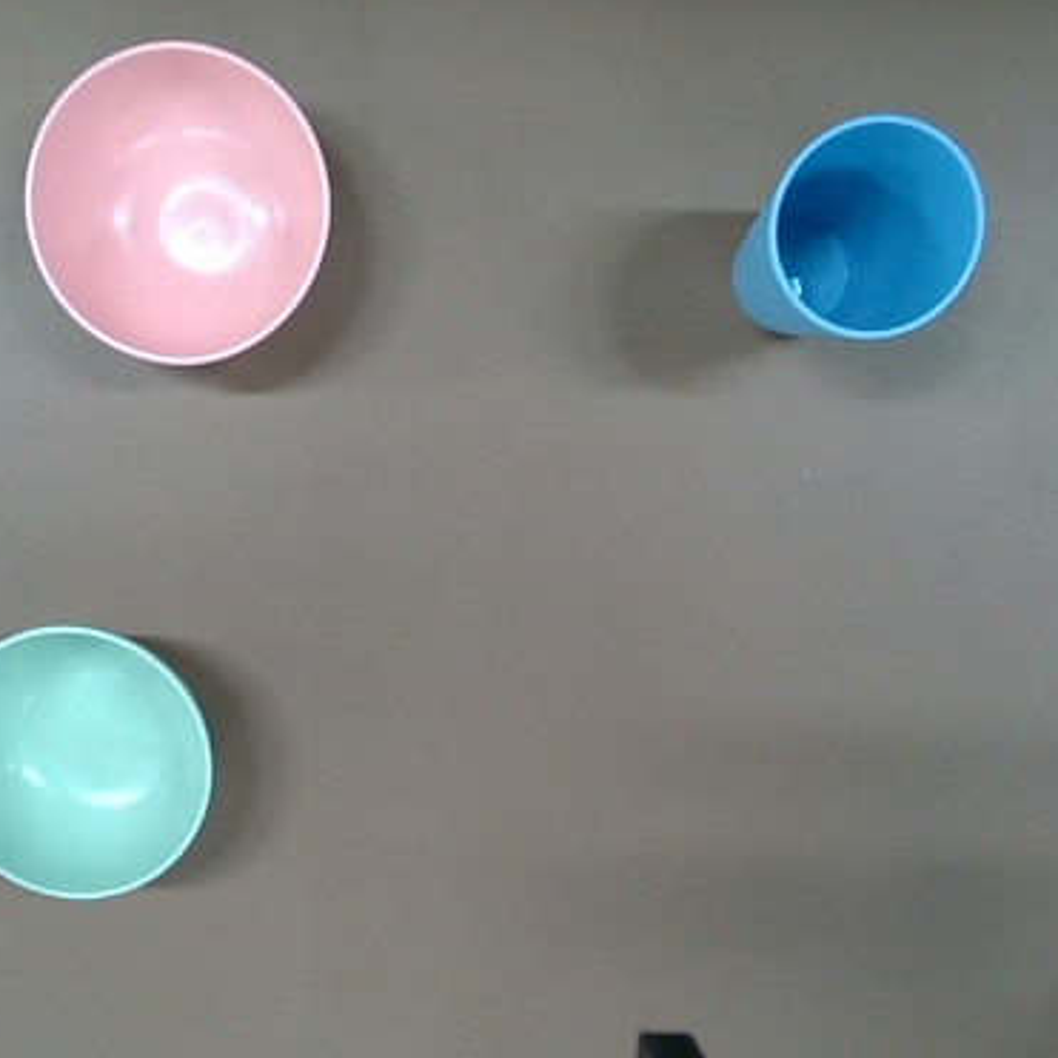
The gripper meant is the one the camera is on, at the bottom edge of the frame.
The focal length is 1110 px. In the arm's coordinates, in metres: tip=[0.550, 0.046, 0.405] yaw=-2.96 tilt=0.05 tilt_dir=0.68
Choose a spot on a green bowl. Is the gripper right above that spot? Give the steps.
Green bowl: pixel (75, 742)
Going straight down, the gripper lands at: (404, 657)
Gap right in the image ~ -0.174 m
Gap up in the image ~ -0.044 m
Image right, in the arm's axes = (cos(yaw), sin(yaw)) = (cos(-2.96), sin(-2.96)) = (-0.984, -0.181)
Image up, in the arm's axes = (-sin(yaw), cos(yaw)) = (0.181, -0.984)
Move = gap right * image right + gap up * image up = -0.174 * (-0.984, -0.181) + (-0.044) * (0.181, -0.984) = (0.163, 0.075) m
New position = tip + move = (0.550, 0.046) + (0.163, 0.075) = (0.713, 0.121) m
Distance to move = sqrt(0.163**2 + 0.075**2) = 0.179 m
Lined up (within 0.02 m)? 0.179 >= 0.02, so no
